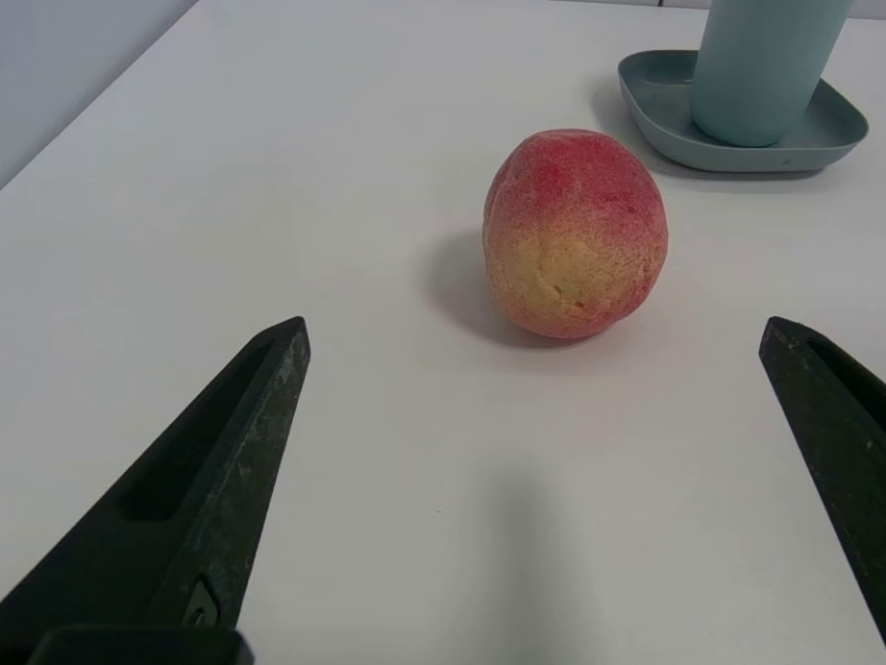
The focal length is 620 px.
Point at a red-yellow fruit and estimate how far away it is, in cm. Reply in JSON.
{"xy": [576, 224], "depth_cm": 20.8}
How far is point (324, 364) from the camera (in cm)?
23.6
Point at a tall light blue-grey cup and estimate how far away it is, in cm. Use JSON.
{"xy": [768, 39], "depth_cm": 31.2}
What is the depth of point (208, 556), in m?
0.076
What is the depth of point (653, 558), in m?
0.185
